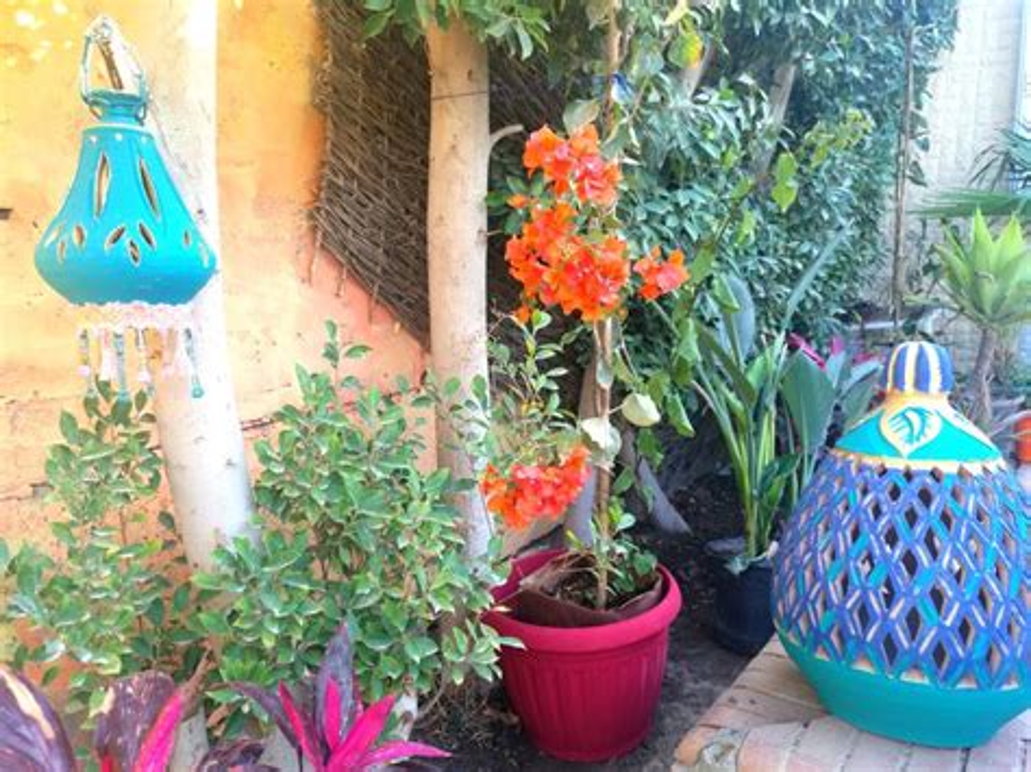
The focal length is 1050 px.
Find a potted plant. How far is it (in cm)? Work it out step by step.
Position in the image: (555, 455)
Endpoints: (568, 138), (581, 760)
Size in the image = √((581 − 568)² + (760 − 138)²) = 622 px
Actual size ≈ 114.7 cm
Depth = focal length × actual size ÷ size in the image = 1050 × 114.7 ÷ 622 = 193.6 cm
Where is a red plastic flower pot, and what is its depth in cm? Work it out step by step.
Position in the image: (586, 675)
Endpoints: (483, 618), (657, 703)
Size in the image = √((657 − 483)² + (703 − 618)²) = 194 px
Actual size ≈ 36.5 cm
Depth = focal length × actual size ÷ size in the image = 1050 × 36.5 ÷ 194 = 197.6 cm
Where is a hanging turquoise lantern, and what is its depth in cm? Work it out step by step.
Position in the image: (127, 231)
Endpoints: (105, 18), (144, 379)
Size in the image = √((144 − 105)² + (379 − 18)²) = 363 px
Actual size ≈ 45.5 cm
Depth = focal length × actual size ÷ size in the image = 1050 × 45.5 ÷ 363 = 131.6 cm
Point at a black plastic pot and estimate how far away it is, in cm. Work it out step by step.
Position in the image: (742, 605)
Endpoints: (723, 544), (751, 655)
Size in the image = √((751 − 723)² + (655 − 544)²) = 114 px
Actual size ≈ 27.2 cm
Depth = focal length × actual size ÷ size in the image = 1050 × 27.2 ÷ 114 = 250.5 cm
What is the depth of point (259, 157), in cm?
186.8
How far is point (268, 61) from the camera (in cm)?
185.4
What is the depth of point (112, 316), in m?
1.325
